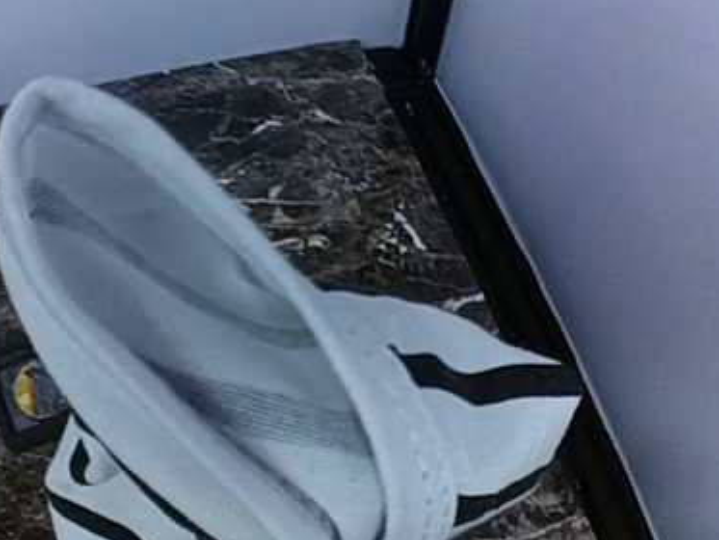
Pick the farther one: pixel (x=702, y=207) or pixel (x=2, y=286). pixel (x=2, y=286)
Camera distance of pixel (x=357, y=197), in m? 0.518 metres
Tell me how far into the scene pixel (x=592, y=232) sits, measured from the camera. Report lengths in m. 0.446 metres
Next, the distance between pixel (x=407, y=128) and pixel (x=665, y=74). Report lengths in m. 0.272 metres
